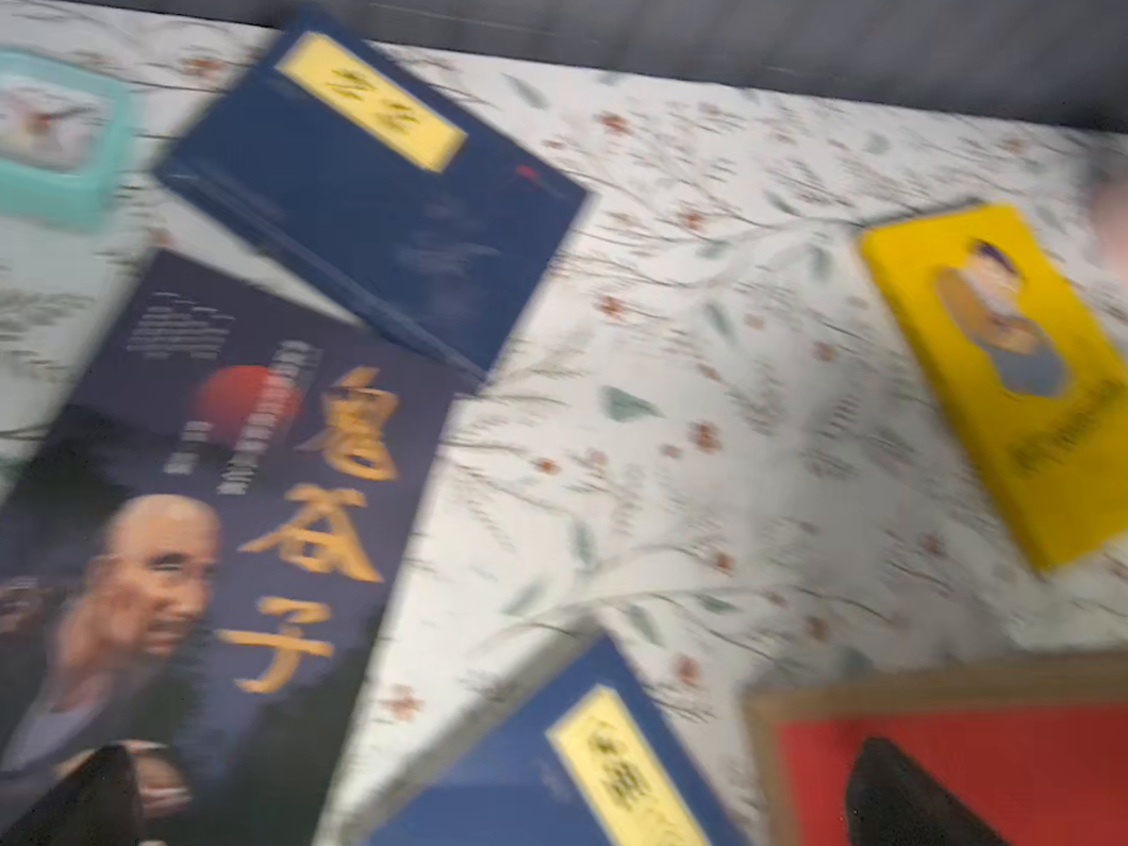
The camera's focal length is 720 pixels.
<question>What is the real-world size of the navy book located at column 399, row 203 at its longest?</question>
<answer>Roughly 178 millimetres.</answer>
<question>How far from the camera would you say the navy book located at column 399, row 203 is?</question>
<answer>Roughly 359 millimetres.</answer>
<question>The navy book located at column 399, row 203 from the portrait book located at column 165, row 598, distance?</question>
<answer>Roughly 199 millimetres.</answer>
